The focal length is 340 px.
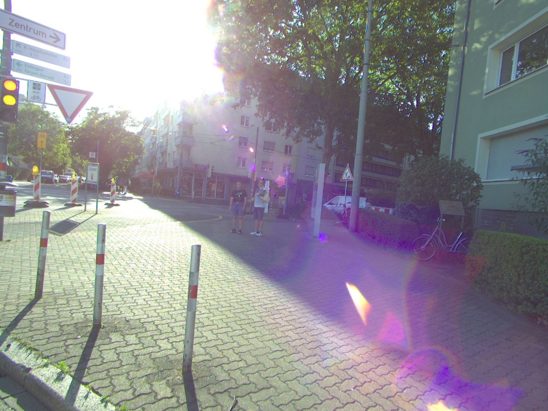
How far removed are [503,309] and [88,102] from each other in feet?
28.2

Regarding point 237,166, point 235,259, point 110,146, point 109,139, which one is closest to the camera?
point 235,259

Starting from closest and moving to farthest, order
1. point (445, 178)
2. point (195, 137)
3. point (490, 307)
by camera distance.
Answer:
point (490, 307), point (445, 178), point (195, 137)

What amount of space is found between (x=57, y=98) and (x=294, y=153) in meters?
44.1

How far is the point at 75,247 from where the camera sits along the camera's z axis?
6950 mm

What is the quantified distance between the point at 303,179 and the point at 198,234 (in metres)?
42.4

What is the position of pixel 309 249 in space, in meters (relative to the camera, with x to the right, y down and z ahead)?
(0.92, 1.11, 8.76)

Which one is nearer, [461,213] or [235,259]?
[235,259]

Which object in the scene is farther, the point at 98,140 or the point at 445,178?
the point at 98,140

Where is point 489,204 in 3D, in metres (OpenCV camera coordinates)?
(6.94, -0.02, 10.60)

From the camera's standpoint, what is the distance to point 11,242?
278 inches

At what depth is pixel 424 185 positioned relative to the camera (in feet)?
31.1

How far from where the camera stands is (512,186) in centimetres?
969

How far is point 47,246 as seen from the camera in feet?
22.4

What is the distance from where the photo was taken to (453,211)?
874 cm

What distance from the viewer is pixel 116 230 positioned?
30.8ft

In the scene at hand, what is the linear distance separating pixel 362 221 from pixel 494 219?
498 cm

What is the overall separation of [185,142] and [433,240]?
36.2 meters

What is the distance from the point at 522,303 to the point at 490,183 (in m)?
7.30

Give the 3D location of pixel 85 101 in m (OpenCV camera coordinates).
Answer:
(-3.96, -2.11, 7.35)

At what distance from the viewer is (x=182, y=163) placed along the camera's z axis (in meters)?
41.3

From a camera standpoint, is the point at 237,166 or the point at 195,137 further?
the point at 237,166

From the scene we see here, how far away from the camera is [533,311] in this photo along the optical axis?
4.24 m
